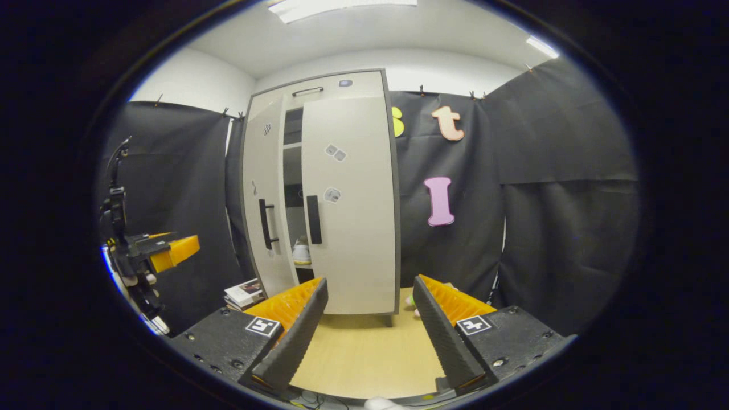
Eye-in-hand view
What's the range from the camera to the point at [246, 162] in cm? -> 51.4 cm
If you measured from the camera, would the point at [348, 104] or the point at [303, 299] be closer? -> The point at [303, 299]
how far away is the point at [423, 242] from the camera in this shot
Measure in cm. -> 104.7 cm
What's nearer the camera in this picture, the point at [310, 172] or the point at [510, 158]? -> The point at [310, 172]
The point at [246, 162] and the point at [348, 104]: distance in cm? -> 40.7 cm
Checking: how far is the point at [422, 253] from my camera right now in cm? -> 104.9 cm
